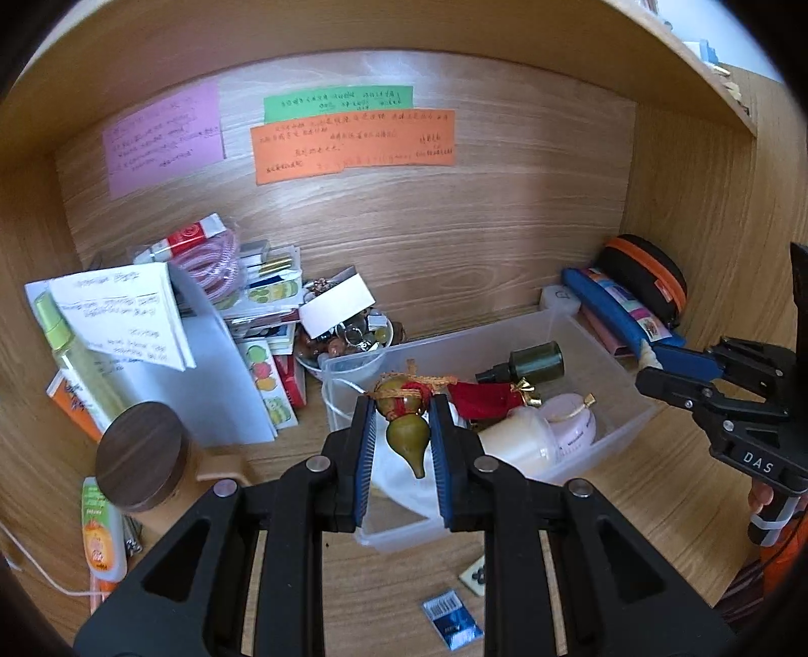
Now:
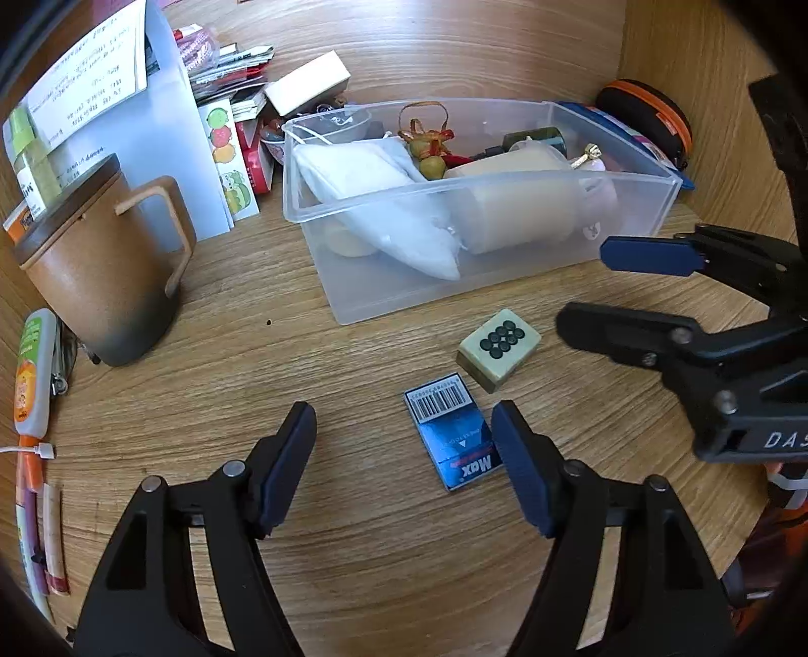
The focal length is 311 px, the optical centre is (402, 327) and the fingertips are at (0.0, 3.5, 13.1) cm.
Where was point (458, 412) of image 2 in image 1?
[456, 613]
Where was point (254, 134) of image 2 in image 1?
[289, 359]
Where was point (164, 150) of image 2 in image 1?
[214, 390]
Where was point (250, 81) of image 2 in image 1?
[284, 322]
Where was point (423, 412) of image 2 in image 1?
[434, 613]
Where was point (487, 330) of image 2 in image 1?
[477, 567]
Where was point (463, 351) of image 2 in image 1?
[462, 578]
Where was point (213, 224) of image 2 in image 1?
[260, 436]
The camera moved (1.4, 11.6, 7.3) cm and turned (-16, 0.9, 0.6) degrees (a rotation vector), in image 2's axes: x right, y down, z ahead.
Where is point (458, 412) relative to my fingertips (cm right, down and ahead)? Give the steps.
Same point in image 1: (456, 613)
Lens distortion: too large to triangulate
Depth by eye ≈ 12.5 cm
Right of the camera = (x - centre x) * depth / focal length = (458 - 402) * 12.5 / 311 = 2.3 cm
Down from the camera = (y - centre y) * depth / focal length = (412 - 327) * 12.5 / 311 = 3.4 cm
From the fingertips = (right, down, depth) - fingertips = (2.3, 3.4, 12.5) - (0.0, 3.5, 13.1) = (2.3, -0.1, -0.6) cm
Between the fingers? maybe
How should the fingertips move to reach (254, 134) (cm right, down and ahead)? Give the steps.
Same point in image 1: (289, 359)
Lens distortion: too large to triangulate
Depth by eye ≈ 20.3 cm
Right of the camera ≈ -12.5 cm
Down from the camera ≈ -16.4 cm
From the fingertips = (right, down, depth) - fingertips = (-12.5, -16.4, 20.3) - (0.0, 3.5, 13.1) = (-12.5, -19.9, 7.2) cm
Between the fingers? no
